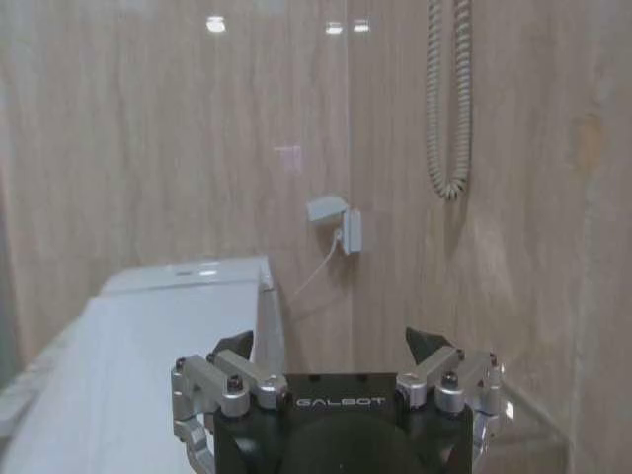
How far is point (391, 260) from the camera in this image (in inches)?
29.61

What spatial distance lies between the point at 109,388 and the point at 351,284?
67.2 cm

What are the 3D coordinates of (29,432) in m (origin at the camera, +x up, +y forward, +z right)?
(-0.243, 0.531, -0.491)

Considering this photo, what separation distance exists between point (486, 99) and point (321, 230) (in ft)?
2.222

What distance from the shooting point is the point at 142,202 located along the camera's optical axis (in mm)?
959

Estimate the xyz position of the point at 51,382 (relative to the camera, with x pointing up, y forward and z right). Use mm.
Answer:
(-201, 592, -506)

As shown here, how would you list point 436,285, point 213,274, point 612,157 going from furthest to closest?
point 213,274 > point 436,285 > point 612,157

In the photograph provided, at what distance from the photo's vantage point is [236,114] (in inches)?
39.23

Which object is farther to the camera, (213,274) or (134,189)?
(134,189)

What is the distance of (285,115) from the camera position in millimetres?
1016

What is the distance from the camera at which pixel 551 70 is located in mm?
302

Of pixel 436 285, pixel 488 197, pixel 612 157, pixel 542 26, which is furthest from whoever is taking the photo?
pixel 436 285

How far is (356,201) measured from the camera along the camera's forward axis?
39.07 inches

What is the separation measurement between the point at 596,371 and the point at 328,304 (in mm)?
796

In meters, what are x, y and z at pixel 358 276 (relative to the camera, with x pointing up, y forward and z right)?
(-0.088, 1.040, 0.126)

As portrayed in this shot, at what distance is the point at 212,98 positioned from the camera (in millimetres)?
984

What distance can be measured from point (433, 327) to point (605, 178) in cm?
34.0

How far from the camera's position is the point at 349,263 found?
103.1 centimetres

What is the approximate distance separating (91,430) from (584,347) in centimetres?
70.3

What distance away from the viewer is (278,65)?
1009 millimetres

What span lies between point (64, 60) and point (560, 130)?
1.175m

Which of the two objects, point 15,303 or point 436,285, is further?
point 15,303

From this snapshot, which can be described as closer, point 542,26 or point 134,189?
point 542,26
